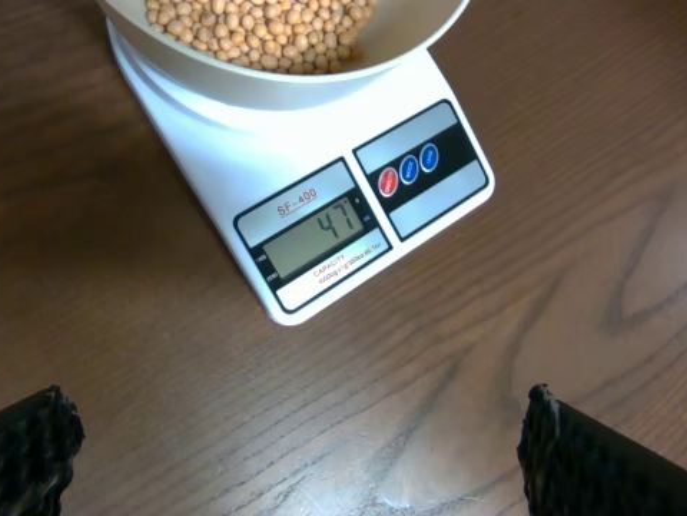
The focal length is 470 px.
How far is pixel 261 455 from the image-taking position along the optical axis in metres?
0.22

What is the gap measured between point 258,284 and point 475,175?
0.14 m

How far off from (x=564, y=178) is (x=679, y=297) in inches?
4.53

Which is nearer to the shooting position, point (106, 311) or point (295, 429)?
point (106, 311)

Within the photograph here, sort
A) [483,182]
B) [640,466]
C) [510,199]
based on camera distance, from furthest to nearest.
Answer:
[510,199]
[483,182]
[640,466]

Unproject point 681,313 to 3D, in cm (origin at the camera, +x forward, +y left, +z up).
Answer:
(33.0, -22.6, -3.7)

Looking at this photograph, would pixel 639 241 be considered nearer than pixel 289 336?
No

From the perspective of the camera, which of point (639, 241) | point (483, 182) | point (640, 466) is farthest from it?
point (639, 241)

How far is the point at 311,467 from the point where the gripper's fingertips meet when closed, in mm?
152

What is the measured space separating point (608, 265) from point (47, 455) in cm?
32.6

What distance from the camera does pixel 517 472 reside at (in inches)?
10.63

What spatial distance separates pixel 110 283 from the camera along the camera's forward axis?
20.9 cm

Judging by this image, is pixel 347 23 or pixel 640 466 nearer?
pixel 640 466

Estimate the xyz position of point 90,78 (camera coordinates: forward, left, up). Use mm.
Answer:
(219, 125, 89)

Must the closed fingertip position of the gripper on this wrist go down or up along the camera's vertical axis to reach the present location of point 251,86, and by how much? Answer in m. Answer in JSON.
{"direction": "up", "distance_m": 0.090}

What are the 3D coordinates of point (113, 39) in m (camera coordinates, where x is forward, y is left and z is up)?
(0.206, 0.107, 0.101)

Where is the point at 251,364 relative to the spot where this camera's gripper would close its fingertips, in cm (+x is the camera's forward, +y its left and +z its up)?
(13.2, 3.6, -1.9)

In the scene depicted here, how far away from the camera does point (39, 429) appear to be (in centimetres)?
7.8

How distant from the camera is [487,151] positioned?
0.30 meters

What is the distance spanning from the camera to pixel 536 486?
94mm

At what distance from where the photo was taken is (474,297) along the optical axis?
0.907 ft

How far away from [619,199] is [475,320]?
0.14m

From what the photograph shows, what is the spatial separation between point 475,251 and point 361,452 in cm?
13.1

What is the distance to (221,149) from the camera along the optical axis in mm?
219

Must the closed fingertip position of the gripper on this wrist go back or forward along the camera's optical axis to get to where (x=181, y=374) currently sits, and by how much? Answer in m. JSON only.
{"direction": "forward", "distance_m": 0.119}

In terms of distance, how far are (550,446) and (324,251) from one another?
0.16 m

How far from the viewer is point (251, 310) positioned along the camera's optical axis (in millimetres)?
230
